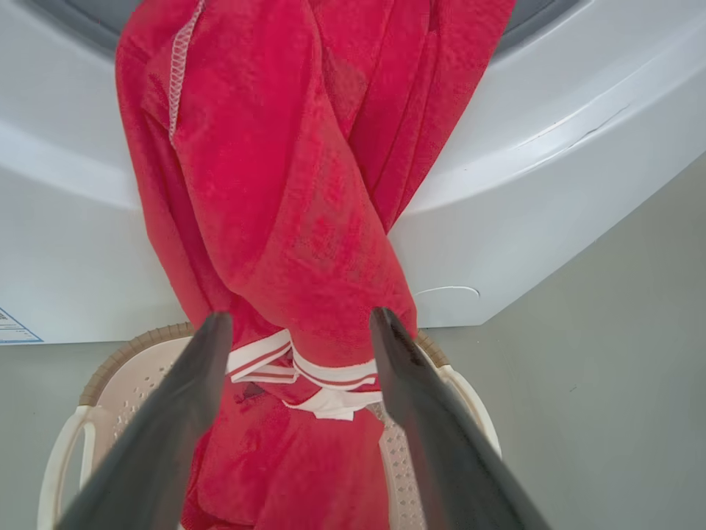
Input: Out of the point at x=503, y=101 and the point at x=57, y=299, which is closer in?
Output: point at x=503, y=101
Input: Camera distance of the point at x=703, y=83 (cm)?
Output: 21.0
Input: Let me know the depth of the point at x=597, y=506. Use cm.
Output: 42.5
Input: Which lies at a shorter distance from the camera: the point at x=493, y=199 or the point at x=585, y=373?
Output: point at x=493, y=199
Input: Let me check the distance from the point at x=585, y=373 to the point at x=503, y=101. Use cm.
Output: 44.6
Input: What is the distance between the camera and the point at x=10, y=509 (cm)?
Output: 28.4
